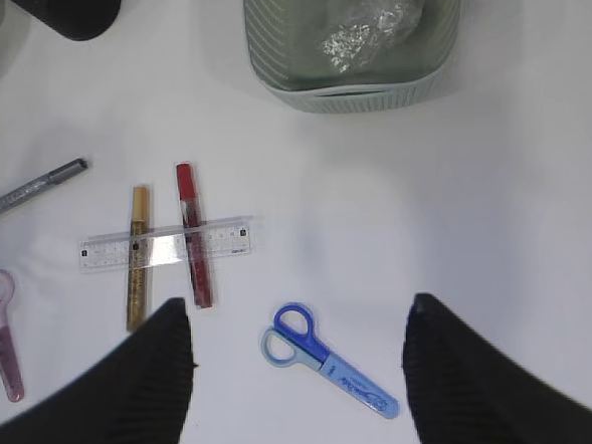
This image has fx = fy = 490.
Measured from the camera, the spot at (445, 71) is 41.5 cm away.
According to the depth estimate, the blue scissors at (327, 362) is 40.7 cm from the camera.
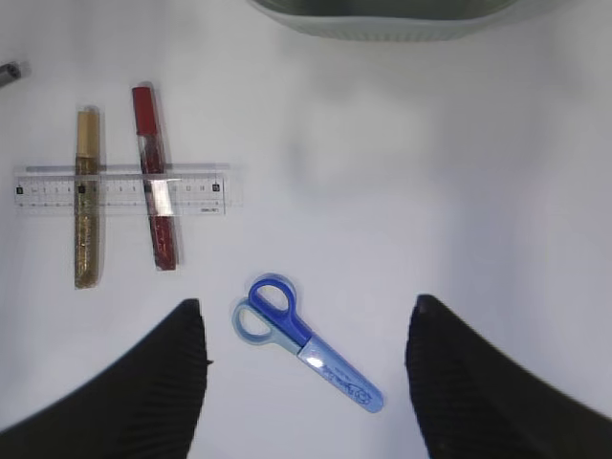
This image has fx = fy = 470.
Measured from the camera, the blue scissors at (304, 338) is 33.1 cm away.
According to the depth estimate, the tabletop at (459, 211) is 30.7 cm from the camera.
